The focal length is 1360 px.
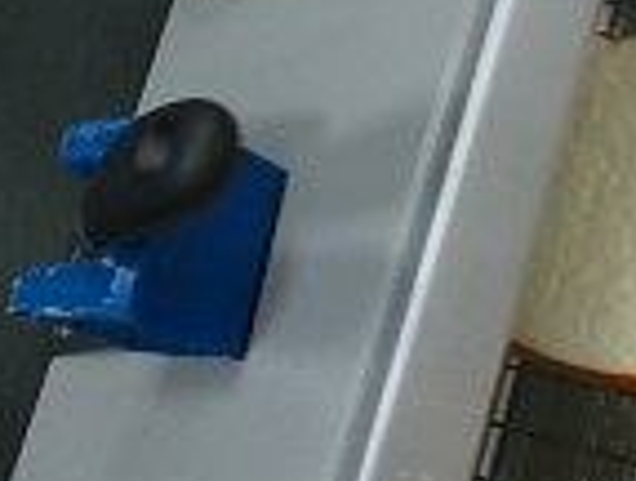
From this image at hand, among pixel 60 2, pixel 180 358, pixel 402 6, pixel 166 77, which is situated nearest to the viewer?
pixel 402 6

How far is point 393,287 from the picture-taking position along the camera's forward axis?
298mm

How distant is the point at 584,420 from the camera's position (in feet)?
1.547

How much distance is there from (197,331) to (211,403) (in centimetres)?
2.7

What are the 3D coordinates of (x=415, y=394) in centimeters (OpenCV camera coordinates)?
(2.1, 3.2, 29.0)

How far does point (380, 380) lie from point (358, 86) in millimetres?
80

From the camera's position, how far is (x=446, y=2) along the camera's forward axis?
31.1cm

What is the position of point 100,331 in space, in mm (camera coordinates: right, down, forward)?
(-52, 22, 339)

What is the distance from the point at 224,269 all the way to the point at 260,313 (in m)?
0.016

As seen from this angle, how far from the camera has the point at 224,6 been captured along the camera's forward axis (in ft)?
1.370

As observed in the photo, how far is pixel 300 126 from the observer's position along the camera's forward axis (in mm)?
353

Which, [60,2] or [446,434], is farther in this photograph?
[60,2]

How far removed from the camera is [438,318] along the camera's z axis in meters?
0.291

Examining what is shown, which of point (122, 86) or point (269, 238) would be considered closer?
point (269, 238)

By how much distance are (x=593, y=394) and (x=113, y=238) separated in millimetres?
231

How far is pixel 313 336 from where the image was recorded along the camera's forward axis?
0.317m

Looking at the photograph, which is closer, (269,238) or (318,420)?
(318,420)

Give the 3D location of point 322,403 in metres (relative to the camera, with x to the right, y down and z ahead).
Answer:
(0.001, 0.036, 0.305)

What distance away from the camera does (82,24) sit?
0.593m

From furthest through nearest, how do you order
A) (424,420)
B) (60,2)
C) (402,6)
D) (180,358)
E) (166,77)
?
(60,2), (166,77), (180,358), (402,6), (424,420)

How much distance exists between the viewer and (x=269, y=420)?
1.058ft

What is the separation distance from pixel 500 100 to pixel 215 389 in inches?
4.24

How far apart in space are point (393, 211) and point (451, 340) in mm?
33
